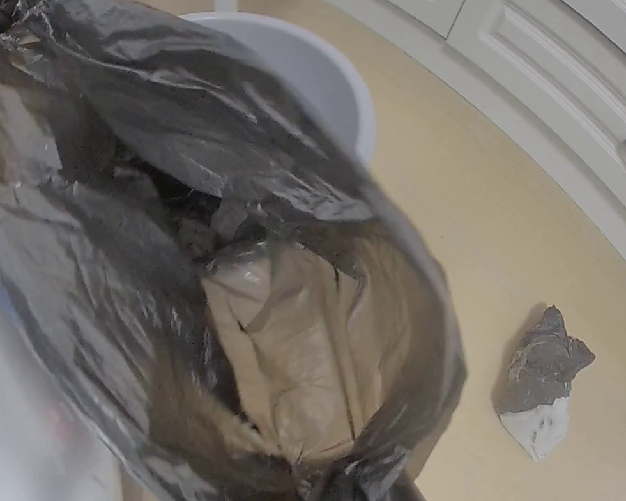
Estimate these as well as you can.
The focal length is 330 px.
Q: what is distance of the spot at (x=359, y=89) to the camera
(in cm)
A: 20.9 centimetres
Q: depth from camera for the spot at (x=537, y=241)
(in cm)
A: 46.7 centimetres
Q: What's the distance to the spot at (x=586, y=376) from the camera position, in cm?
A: 37.7 centimetres
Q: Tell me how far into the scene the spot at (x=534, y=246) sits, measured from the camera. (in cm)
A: 46.2 centimetres
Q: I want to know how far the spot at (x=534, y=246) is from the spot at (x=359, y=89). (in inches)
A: 16.6 inches
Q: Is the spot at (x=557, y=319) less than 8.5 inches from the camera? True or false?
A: false
